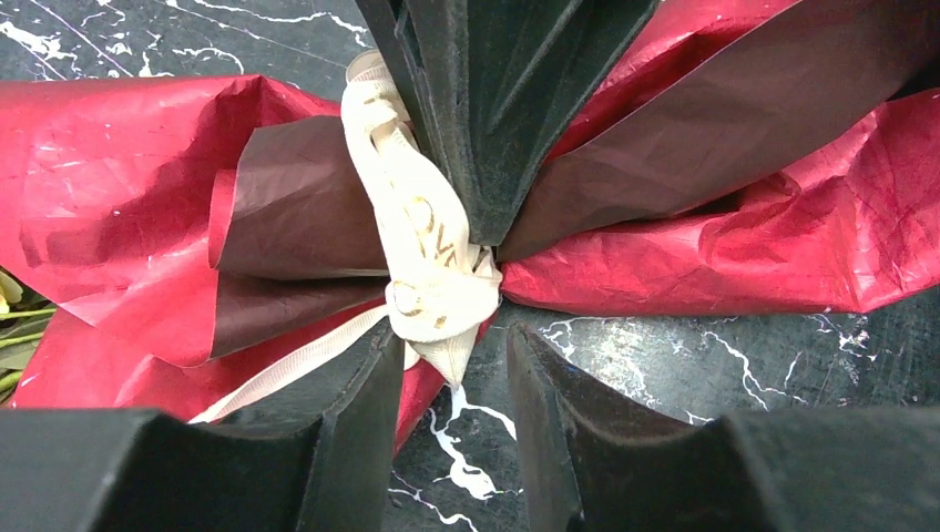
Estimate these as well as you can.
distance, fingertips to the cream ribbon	0.030 m
